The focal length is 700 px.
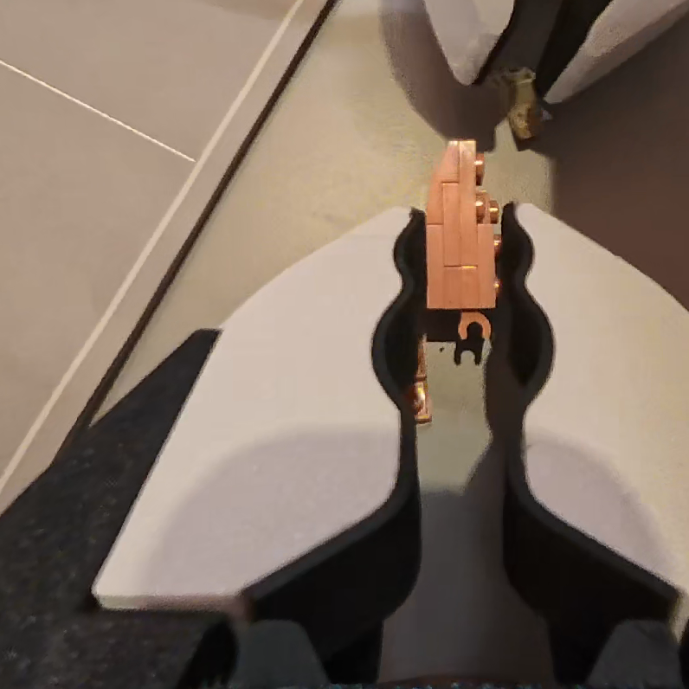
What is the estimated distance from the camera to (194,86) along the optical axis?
15.7 centimetres

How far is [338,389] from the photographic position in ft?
0.285

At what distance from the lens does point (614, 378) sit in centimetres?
8.3

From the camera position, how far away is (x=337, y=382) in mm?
88

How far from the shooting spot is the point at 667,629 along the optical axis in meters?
0.059

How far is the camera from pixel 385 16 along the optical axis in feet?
0.514

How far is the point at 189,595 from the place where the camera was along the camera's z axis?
6.9 cm

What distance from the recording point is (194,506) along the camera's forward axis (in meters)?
0.076

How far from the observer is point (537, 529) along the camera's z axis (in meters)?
0.069
